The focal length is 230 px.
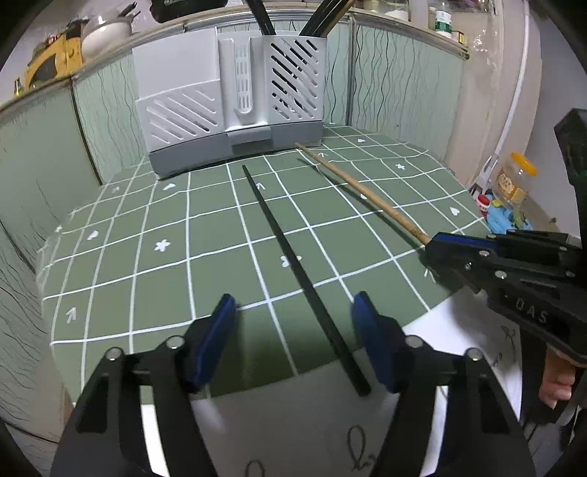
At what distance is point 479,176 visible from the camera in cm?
54.2

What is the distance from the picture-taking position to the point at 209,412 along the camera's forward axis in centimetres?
8.5

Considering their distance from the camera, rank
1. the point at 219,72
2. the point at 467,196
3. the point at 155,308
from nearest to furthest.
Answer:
the point at 155,308, the point at 219,72, the point at 467,196

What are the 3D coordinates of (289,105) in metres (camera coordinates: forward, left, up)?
(0.249, 0.004, 0.175)

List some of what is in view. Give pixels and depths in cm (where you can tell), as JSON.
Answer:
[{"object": "black chopstick", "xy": [286, 249], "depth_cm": 16.2}, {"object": "table", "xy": [110, 256], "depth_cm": 15.6}, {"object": "utensil holder", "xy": [234, 95], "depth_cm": 22.0}, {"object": "jar", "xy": [513, 179]}]

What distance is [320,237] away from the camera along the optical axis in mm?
171

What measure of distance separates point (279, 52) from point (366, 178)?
0.186 m

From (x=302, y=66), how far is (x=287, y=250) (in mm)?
229

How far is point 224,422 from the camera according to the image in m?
0.082

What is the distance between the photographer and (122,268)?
148mm

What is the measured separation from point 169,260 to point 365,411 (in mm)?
165

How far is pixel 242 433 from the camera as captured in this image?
7.9cm

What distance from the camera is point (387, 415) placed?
84 mm

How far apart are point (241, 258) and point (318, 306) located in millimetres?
63

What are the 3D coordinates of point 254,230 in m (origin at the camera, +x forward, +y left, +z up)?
(0.176, 0.031, 0.010)

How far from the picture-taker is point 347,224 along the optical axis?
0.600 feet

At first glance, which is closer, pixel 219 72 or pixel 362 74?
pixel 219 72

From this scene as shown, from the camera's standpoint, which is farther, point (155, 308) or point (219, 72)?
point (219, 72)
